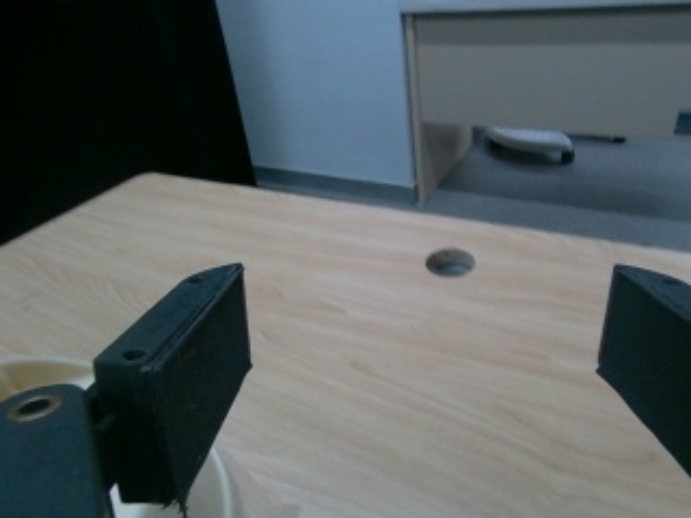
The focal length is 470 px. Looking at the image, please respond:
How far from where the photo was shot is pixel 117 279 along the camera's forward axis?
1.737 ft

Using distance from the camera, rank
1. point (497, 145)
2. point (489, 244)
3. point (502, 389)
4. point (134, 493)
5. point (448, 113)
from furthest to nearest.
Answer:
point (497, 145) > point (448, 113) > point (489, 244) > point (502, 389) > point (134, 493)

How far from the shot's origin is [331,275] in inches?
18.60

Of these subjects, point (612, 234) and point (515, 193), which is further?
point (515, 193)

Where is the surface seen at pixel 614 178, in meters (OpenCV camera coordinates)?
(1.017, -0.306, 1.690)

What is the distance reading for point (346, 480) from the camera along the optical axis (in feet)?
0.952

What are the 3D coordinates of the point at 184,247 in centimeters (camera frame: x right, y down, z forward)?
(-18.8, -1.4, 56.8)

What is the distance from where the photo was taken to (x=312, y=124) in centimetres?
182.4

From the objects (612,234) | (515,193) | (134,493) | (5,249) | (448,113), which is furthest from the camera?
(515,193)

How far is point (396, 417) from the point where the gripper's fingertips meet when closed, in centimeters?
23.4

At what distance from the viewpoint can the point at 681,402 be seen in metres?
0.071

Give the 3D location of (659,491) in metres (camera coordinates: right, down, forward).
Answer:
(0.178, 0.132, 0.250)

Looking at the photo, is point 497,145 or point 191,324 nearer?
point 191,324

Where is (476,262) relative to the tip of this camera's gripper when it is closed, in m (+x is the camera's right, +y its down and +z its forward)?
(0.111, -0.005, 0.343)

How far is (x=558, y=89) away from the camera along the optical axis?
128.9cm

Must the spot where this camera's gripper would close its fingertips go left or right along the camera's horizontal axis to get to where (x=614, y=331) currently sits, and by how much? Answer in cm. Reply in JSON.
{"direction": "right", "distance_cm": 3.5}

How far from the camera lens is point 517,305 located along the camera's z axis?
15.51 inches

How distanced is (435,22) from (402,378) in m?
1.331

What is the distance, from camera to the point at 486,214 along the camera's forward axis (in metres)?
1.613

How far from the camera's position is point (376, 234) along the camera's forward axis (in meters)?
0.525

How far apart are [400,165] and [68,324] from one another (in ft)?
4.592

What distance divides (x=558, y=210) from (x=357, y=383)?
1439mm

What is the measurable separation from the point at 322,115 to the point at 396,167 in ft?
1.114

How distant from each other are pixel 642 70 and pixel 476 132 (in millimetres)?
1048

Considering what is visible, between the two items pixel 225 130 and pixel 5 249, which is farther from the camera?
pixel 225 130

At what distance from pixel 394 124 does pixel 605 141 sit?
1011 millimetres

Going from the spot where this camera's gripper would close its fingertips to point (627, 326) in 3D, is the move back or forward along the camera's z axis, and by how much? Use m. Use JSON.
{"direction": "back", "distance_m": 0.028}
